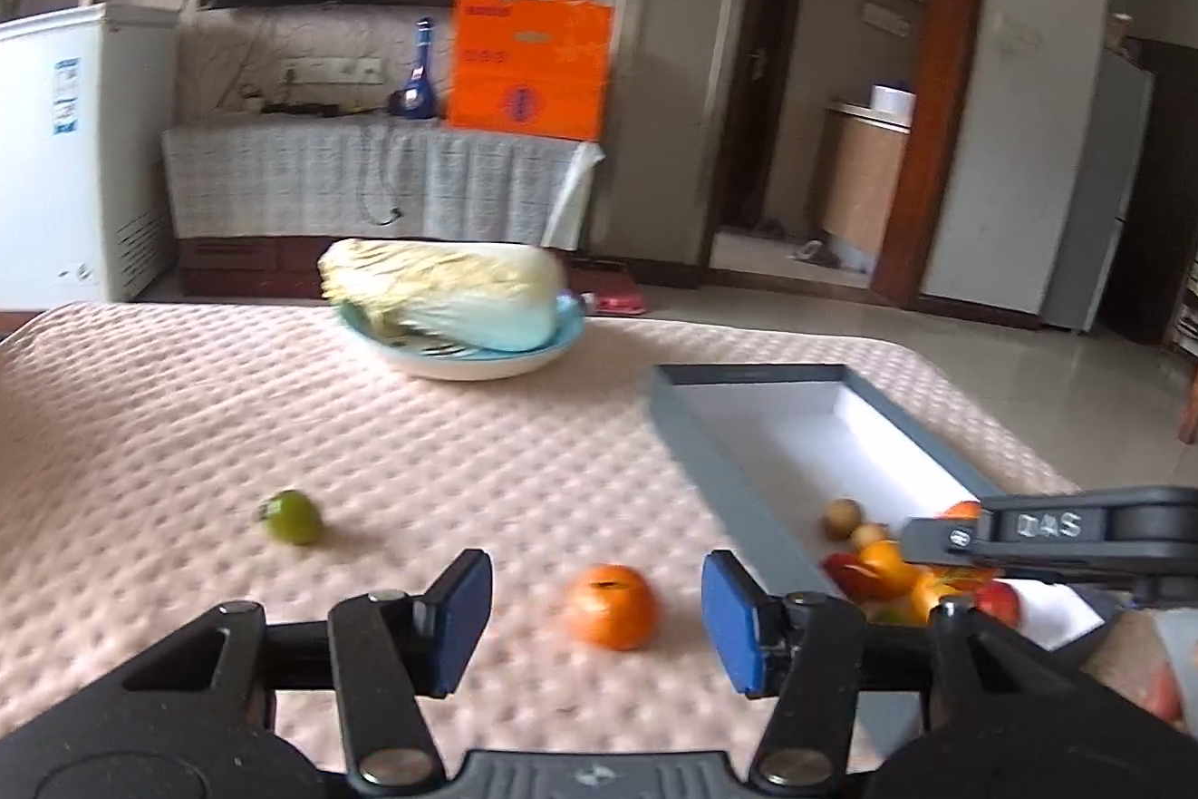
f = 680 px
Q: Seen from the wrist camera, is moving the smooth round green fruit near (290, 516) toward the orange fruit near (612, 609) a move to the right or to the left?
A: right
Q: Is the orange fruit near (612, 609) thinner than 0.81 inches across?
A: no
